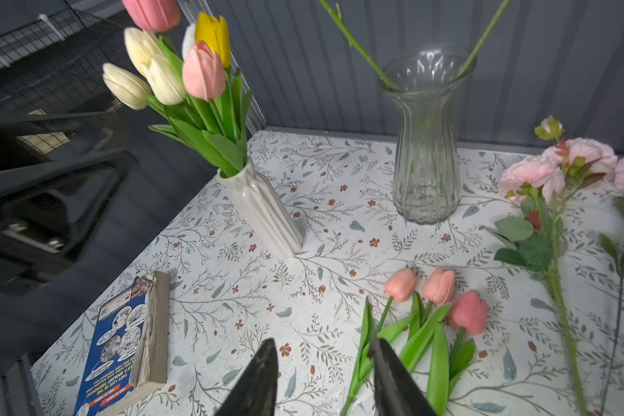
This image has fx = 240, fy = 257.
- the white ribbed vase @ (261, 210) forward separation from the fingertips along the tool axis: 25cm
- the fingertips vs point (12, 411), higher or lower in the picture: higher
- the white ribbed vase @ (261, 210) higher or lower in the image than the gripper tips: higher
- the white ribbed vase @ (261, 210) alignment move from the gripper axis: left: 10cm and down: 6cm
